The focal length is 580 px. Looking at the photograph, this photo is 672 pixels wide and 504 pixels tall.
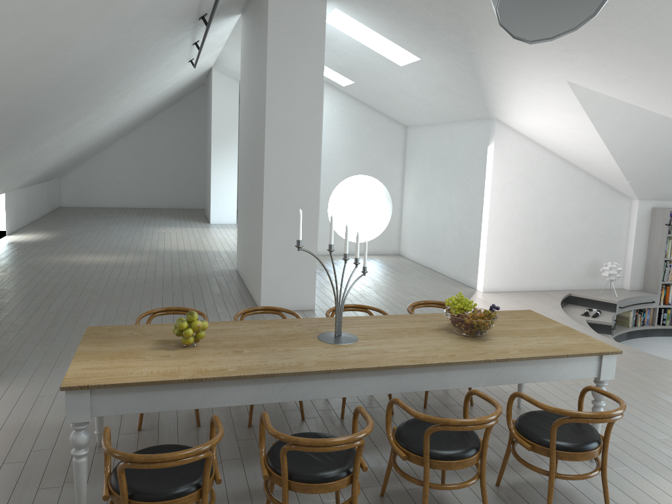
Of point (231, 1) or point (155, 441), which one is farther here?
point (231, 1)

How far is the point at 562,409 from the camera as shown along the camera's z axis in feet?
9.88

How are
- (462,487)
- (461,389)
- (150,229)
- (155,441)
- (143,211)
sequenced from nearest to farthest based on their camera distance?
(462,487), (155,441), (461,389), (150,229), (143,211)

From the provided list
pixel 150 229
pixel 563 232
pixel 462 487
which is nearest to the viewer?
pixel 462 487

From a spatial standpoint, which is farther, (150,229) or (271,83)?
(150,229)

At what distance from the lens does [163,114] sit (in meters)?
18.9

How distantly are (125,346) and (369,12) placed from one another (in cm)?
495

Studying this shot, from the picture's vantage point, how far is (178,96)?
17446mm

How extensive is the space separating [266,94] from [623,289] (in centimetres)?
663

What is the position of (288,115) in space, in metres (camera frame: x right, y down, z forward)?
(-0.58, -1.45, 7.05)

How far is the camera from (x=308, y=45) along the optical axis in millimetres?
6996

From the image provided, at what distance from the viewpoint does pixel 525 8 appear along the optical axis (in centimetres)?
59

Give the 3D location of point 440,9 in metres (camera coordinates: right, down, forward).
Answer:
(1.06, -2.27, 5.87)

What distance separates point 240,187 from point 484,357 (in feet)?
21.2

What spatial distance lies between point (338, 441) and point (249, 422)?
181 centimetres

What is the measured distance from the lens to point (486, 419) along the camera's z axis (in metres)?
2.86

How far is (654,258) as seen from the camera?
9347 mm

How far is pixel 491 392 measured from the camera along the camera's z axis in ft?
16.6

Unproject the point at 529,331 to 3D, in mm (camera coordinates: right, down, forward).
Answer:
(1378, 686, 4133)

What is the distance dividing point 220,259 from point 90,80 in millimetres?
4686

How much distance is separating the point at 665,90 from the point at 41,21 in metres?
5.21

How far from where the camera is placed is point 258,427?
4.22 meters

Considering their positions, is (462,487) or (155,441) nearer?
(462,487)
